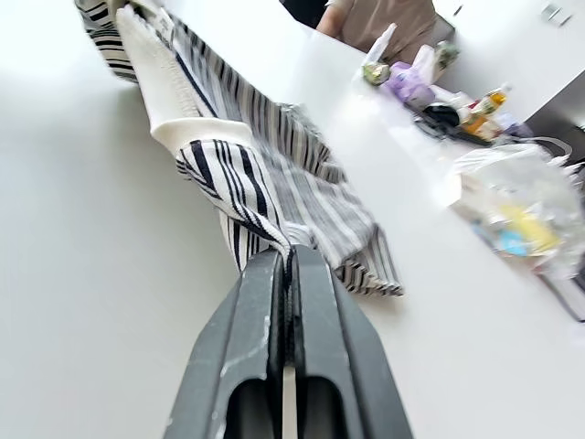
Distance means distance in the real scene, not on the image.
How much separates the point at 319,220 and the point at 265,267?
0.178m

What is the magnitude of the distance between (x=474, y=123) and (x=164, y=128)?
0.952 metres

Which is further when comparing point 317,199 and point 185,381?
point 317,199

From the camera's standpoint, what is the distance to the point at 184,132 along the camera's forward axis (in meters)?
0.136

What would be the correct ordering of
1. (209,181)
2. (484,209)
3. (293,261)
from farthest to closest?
(484,209), (209,181), (293,261)

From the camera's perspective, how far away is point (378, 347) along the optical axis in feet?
0.199

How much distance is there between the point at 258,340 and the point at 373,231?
0.246m

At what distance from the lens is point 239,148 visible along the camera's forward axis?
136 millimetres

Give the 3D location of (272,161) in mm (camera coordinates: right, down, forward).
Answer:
(-17, -72, 269)

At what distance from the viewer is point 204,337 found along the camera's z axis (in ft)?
0.204

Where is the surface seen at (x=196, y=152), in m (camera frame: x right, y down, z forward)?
(-0.042, -0.038, 0.125)

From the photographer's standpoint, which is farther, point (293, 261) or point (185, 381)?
point (293, 261)

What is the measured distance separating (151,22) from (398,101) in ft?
2.474

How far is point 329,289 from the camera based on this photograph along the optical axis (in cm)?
7.0

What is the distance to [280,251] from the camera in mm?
92

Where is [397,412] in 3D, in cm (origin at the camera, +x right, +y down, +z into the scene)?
(2.0, 3.3, 5.1)

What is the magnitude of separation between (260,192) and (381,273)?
18.2 centimetres

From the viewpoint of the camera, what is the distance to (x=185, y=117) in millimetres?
144

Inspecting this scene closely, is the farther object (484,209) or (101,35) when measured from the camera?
(484,209)

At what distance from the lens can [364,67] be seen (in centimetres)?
75.3

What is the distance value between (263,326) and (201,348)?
0.046 feet

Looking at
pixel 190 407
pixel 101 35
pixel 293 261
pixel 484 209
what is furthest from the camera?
pixel 484 209

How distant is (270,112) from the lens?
265 mm
